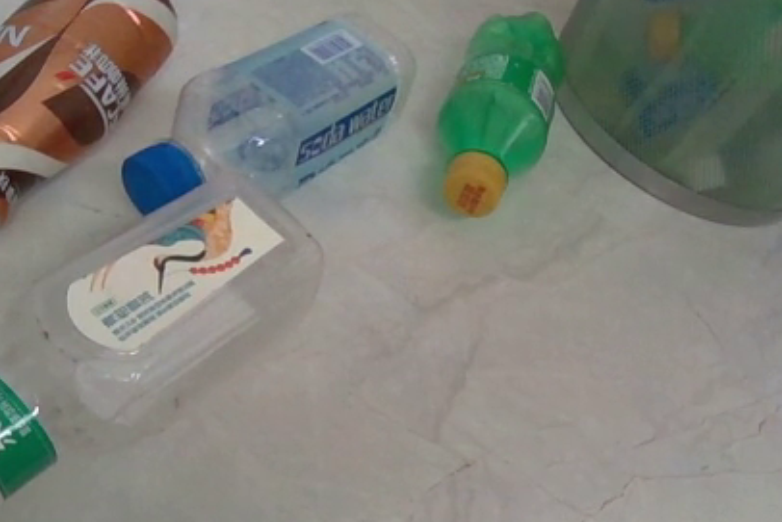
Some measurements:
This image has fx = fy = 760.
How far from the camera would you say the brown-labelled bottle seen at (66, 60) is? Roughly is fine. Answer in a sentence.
The picture puts the brown-labelled bottle seen at (66, 60) at a depth of 0.31 meters.
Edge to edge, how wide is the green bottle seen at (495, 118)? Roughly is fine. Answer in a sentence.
To fit around the green bottle seen at (495, 118), the fingers should spread 0.06 meters.
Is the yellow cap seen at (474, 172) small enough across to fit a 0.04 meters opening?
yes
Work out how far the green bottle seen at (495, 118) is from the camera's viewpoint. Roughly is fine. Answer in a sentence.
Seen from the camera, the green bottle seen at (495, 118) lies at a depth of 0.39 meters.
